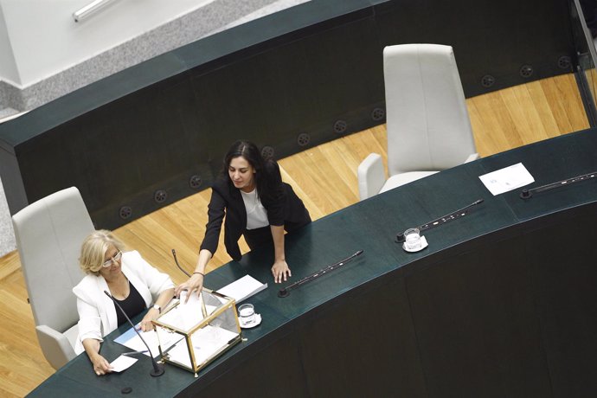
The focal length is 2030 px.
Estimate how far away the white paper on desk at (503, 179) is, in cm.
899.9
